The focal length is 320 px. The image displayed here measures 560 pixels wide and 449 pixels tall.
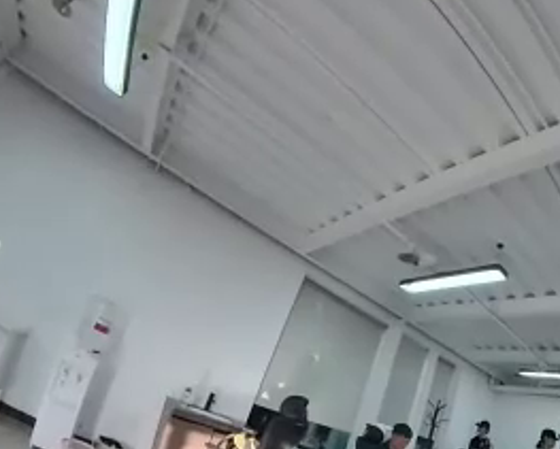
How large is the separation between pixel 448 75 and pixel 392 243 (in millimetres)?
1975

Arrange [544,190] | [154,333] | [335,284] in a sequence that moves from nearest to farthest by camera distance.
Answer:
[544,190]
[154,333]
[335,284]

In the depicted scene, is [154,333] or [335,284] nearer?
[154,333]

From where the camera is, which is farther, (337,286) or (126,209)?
(337,286)

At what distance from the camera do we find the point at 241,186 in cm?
372.0

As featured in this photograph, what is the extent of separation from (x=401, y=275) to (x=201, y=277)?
2.337 metres

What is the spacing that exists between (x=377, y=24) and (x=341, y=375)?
398.9 centimetres

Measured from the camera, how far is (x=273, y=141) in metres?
2.859

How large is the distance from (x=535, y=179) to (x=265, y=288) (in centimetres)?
300.7

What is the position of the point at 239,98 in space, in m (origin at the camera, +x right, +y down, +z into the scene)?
(-0.338, -0.971, 2.626)

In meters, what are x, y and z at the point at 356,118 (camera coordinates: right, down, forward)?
(0.492, -0.749, 2.214)

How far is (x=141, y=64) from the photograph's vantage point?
2.776 metres

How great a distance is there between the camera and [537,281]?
251.1 centimetres

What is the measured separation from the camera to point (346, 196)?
301.0 cm

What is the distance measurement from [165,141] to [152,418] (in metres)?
2.741

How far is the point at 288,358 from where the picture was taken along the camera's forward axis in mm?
3821

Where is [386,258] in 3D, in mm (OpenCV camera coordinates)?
(1203, 370, 3568)

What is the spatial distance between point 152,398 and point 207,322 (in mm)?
958

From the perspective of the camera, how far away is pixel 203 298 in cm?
352.0

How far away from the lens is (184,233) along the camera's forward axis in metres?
3.650

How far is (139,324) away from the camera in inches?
125.76

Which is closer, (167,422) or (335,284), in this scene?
(167,422)

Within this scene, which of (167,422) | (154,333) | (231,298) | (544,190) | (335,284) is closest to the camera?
(544,190)
